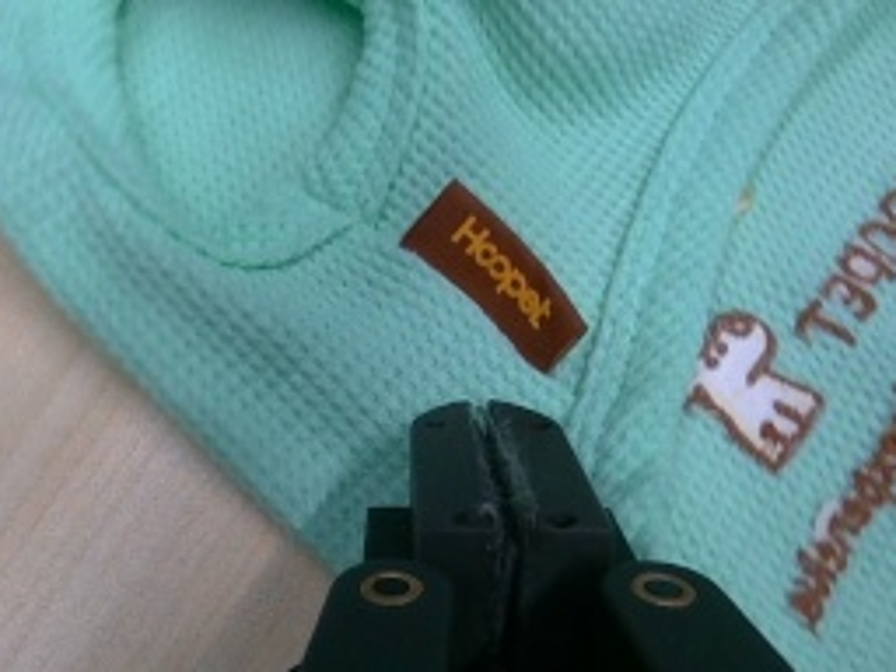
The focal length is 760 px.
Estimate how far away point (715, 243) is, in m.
0.127
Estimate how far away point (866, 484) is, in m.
0.118
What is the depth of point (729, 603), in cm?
6.9
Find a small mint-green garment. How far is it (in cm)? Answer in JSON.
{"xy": [824, 187], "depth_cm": 13.5}
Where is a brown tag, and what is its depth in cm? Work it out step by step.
Pixel: (460, 236)
Endpoints: (428, 211), (573, 344)
Apparent size = √((573 - 428)² + (344 - 211)²) = 197 px
Real size ≈ 3.2 cm
Distance from the camera = focal length × real size / apparent size = 760 × 3.2 / 197 = 12.3 cm
